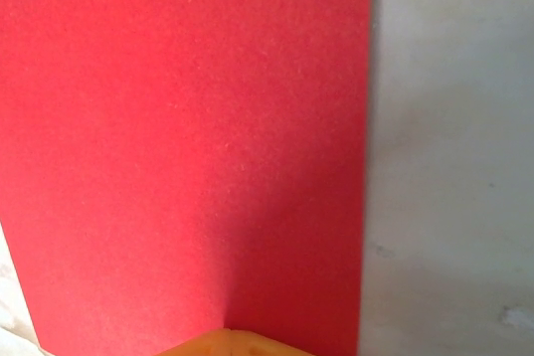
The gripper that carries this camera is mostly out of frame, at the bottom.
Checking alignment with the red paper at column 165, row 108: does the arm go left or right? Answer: left
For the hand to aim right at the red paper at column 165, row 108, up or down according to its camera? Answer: up
